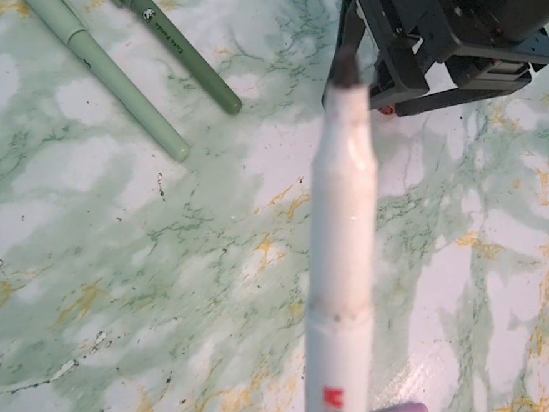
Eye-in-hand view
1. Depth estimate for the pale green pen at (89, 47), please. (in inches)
9.2 inches
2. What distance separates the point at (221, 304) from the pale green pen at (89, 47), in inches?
5.6 inches
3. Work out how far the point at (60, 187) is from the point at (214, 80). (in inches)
3.8 inches
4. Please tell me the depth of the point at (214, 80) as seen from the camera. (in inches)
9.8 inches
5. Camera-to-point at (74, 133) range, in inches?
9.0 inches
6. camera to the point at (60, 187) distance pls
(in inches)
8.6 inches
